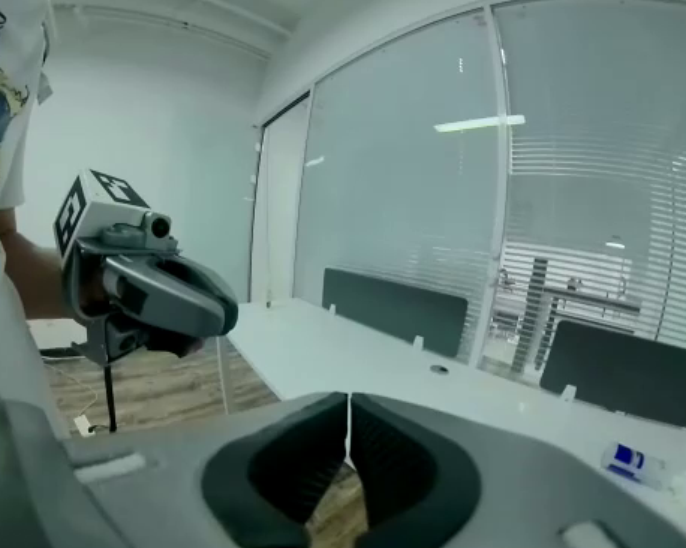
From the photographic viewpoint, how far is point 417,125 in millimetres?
892

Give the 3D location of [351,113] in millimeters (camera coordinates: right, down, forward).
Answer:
(43, -955, 1180)

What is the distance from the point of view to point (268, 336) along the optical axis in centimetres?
90.9

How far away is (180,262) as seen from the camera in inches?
7.05

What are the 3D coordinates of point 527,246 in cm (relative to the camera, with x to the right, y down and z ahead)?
(61.0, -9.5, 61.7)

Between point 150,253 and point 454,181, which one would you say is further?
point 454,181

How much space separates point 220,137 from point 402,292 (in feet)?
7.64

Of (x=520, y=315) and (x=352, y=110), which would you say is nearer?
(x=520, y=315)

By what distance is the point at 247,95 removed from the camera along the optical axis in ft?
6.63

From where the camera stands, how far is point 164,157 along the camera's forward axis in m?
1.68

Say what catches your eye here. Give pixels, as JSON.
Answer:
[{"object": "blinds", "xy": [587, 273]}]

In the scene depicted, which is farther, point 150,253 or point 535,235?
point 535,235

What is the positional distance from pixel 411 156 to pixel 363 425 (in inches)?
42.00

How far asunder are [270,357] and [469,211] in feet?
2.92

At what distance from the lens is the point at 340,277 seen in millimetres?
1211

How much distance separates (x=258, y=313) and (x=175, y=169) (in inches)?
69.06

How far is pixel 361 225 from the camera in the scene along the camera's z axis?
3.722ft

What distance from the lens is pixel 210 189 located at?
1988 mm
